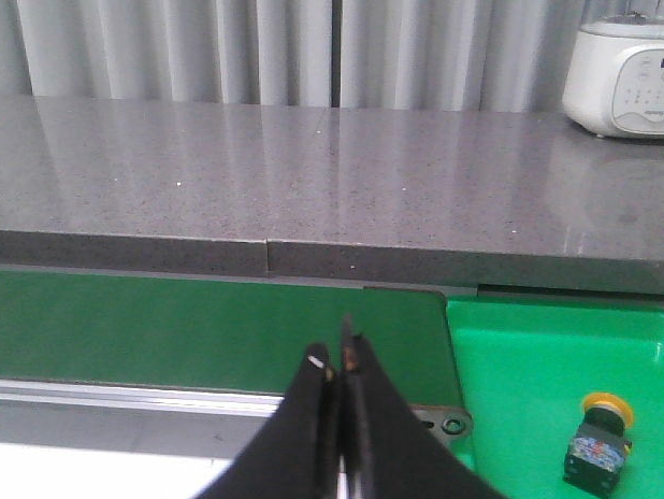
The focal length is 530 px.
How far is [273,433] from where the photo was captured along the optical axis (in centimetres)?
7.9

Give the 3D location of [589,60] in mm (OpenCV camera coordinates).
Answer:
(424, -311, 875)

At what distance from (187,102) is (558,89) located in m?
0.774

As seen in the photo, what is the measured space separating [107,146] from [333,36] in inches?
20.11

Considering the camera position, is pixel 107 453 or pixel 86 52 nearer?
pixel 107 453

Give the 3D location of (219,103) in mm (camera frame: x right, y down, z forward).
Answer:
(-239, -310, 1122)

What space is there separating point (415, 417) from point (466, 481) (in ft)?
0.058

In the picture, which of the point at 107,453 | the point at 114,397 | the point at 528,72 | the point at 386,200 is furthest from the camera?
the point at 528,72

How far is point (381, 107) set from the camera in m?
1.127

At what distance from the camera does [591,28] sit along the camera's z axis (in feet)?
2.848

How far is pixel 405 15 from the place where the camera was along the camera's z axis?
102.2 centimetres

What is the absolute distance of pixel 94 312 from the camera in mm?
475

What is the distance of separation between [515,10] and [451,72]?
16.3 cm

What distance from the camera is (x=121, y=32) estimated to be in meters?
1.097

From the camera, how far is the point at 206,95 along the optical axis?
115.8cm

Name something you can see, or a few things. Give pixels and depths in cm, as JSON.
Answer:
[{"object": "button", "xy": [597, 446], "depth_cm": 39.8}, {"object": "bright green bin", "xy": [536, 380], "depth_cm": 50.8}, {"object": "green conveyor belt", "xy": [204, 330], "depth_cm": 45.4}, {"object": "white appliance", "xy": [628, 72], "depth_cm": 81.7}]

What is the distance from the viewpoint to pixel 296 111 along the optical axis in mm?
1075
